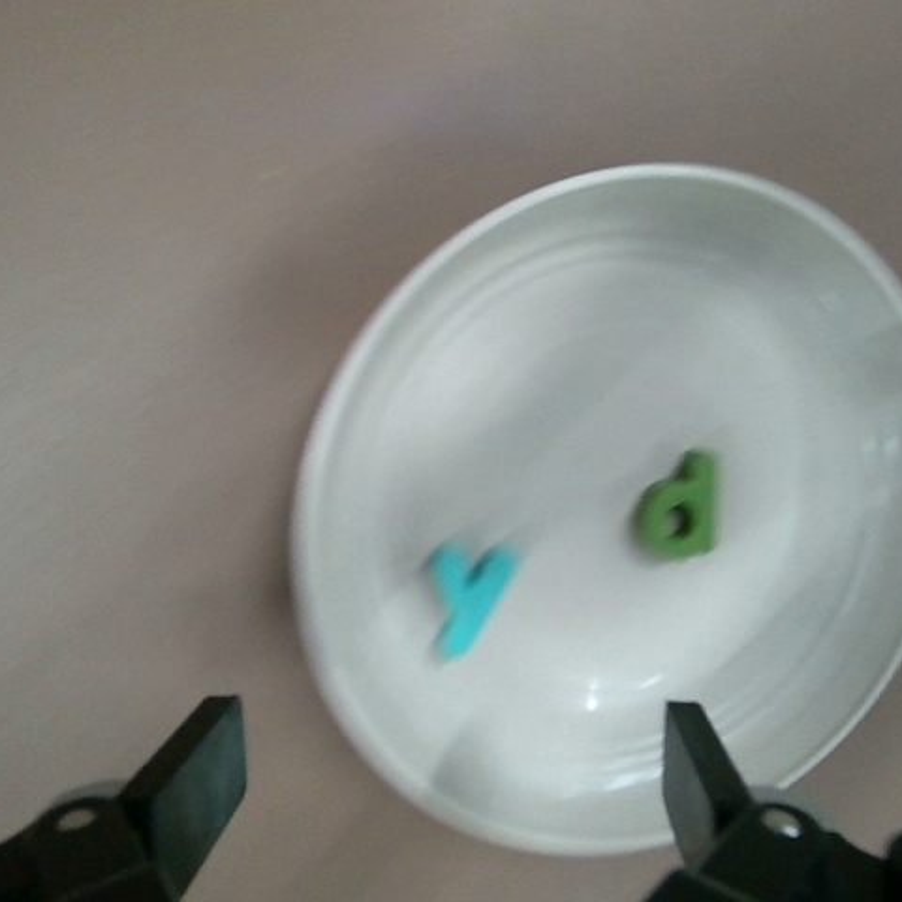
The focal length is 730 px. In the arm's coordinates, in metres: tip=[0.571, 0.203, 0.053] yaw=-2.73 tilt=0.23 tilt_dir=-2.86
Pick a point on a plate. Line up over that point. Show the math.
Plate: pixel (630, 318)
Where the gripper would land: (431, 636)
Offset right in the image: about 0.059 m
Offset up in the image: about 0.091 m
Image right, in the arm's axes = (cos(yaw), sin(yaw)) = (cos(-2.73), sin(-2.73)) = (-0.916, -0.400)
Image up, in the arm's axes = (-sin(yaw), cos(yaw)) = (0.400, -0.916)
Move = offset right * image right + offset up * image up = 0.059 * (-0.916, -0.400) + 0.091 * (0.400, -0.916) = (-0.018, -0.107) m
New position = tip + move = (0.571, 0.203) + (-0.018, -0.107) = (0.553, 0.096) m
Length of the move = sqrt((-0.018)^2 + (-0.107)^2) = 0.109 m
Already lined up (within 0.02 m)? 0.109 >= 0.02, so no
